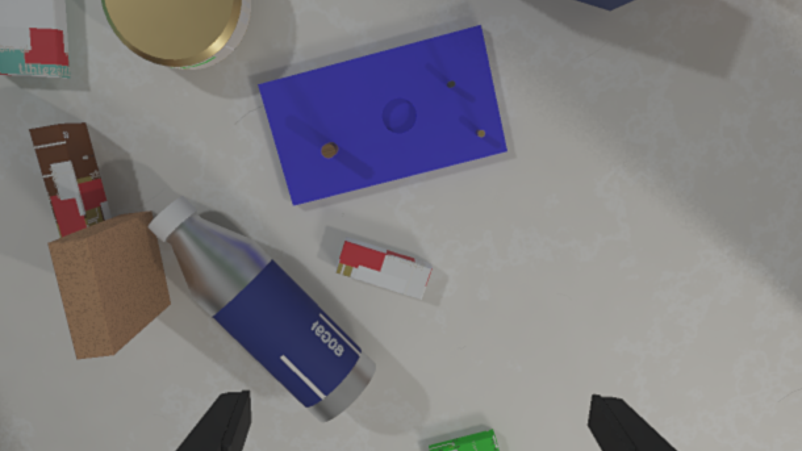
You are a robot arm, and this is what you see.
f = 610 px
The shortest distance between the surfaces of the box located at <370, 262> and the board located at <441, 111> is 30 mm.
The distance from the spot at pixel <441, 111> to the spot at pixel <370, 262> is 111 mm.
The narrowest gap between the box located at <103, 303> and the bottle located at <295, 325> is 8 mm.
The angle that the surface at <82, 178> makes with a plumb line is 1°.
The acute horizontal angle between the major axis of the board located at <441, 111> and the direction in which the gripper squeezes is 16°.
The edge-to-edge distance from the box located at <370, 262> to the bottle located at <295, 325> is 23 mm.
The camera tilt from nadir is 11°.
